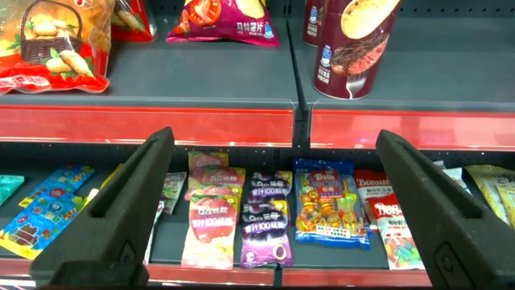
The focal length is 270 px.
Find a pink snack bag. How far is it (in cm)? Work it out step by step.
Pixel: (215, 19)
Opposite edges: (180, 19), (271, 23)
Size in pixels = √((271 − 180)² + (23 − 19)²) = 91 px
Real size ≈ 13.0 cm
Distance from the camera = focal length × real size ÷ size in pixels = 270 × 13.0 ÷ 91 = 38.6 cm
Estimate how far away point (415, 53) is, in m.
0.374
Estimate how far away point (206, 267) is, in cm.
54.3
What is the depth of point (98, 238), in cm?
6.9
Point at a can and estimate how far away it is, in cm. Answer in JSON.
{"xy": [360, 19], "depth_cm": 23.1}
